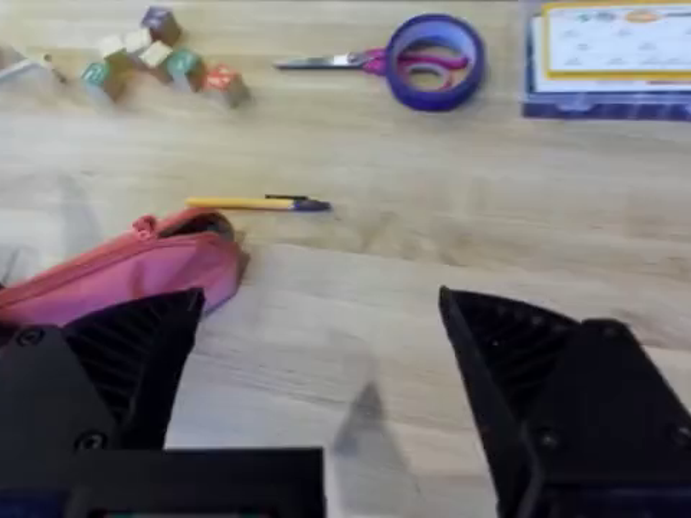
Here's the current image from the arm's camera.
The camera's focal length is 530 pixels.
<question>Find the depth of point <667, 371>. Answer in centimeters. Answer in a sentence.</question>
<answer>The range from the camera to point <667, 371> is 40.9 cm.</answer>
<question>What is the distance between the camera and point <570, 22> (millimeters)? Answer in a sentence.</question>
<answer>The camera sees point <570, 22> at a depth of 502 mm.</answer>
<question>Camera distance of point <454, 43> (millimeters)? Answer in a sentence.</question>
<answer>From where the picture was taken, point <454, 43> is about 539 mm away.</answer>
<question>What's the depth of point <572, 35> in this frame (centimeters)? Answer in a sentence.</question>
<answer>Point <572, 35> has a depth from the camera of 49.6 cm.</answer>
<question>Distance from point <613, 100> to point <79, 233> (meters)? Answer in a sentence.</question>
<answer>The distance of point <79, 233> from point <613, 100> is about 0.525 m.</answer>
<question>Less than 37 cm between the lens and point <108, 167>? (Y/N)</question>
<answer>N</answer>
